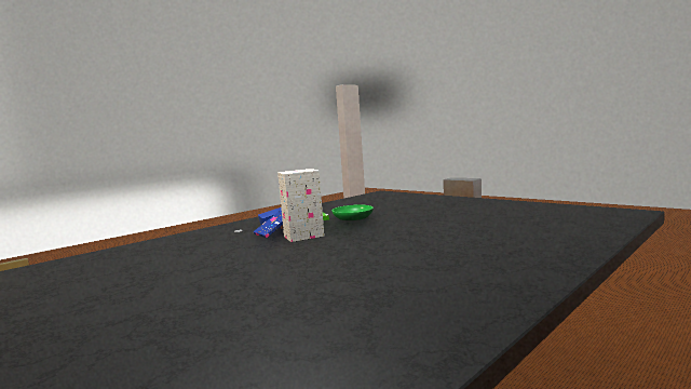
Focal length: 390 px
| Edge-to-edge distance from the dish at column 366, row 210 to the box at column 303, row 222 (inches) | 4.2 inches |
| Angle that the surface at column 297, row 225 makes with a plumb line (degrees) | 0 deg |
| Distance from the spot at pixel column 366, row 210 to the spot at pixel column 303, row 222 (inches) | 11.0 inches |
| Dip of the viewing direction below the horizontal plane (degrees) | 8 deg |
